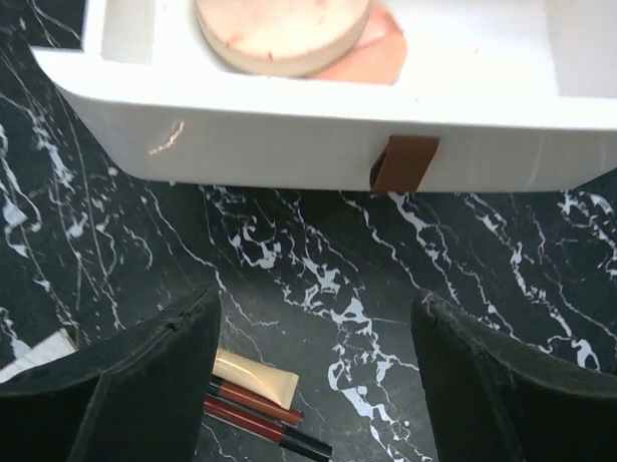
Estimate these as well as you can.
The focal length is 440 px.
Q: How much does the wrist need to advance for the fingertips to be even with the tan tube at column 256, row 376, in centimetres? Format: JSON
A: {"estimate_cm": 4.8}
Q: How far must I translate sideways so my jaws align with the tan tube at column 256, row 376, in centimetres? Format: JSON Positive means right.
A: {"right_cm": -4.6}
